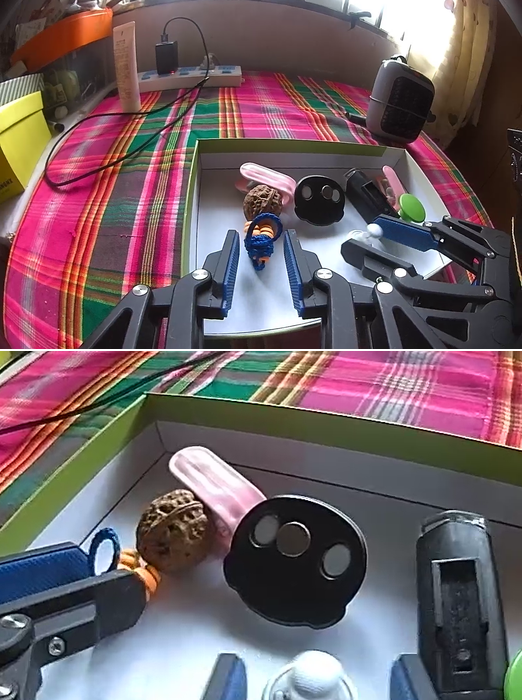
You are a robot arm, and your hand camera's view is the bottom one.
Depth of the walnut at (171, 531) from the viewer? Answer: 6.3 in
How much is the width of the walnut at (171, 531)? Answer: 1.1 in
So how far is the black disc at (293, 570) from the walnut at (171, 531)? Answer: 1.8 in
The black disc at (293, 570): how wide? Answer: 1.8 in
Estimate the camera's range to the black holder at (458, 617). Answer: 5.0 in
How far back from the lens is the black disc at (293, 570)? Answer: 5.9 in
